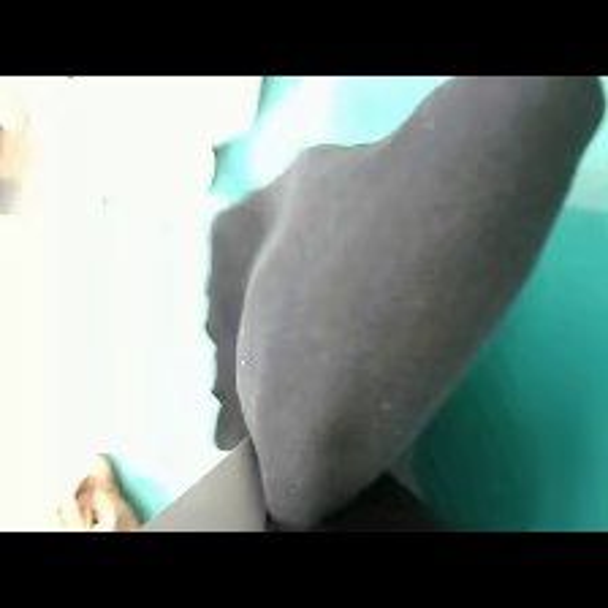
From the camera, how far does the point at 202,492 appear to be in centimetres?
11.8

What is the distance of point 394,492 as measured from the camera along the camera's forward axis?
0.380 ft

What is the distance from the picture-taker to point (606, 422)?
0.206 metres
